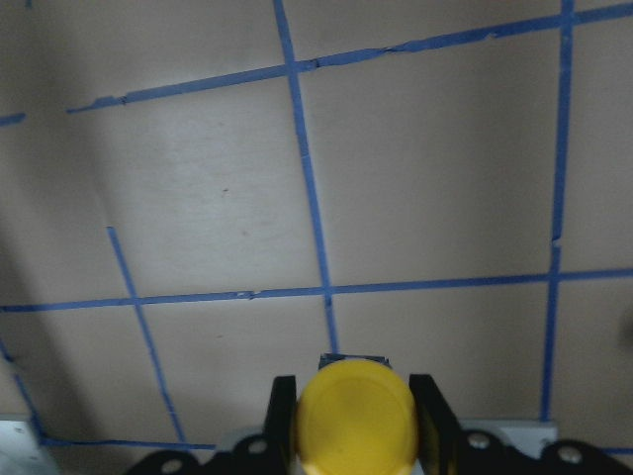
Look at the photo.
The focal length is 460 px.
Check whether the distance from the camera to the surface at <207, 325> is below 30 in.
Yes.

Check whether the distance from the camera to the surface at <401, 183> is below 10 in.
No.

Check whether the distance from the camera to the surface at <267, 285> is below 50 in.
Yes.

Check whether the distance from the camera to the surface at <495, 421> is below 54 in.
Yes.

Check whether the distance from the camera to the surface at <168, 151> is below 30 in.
Yes.

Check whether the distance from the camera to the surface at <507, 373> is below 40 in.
Yes.

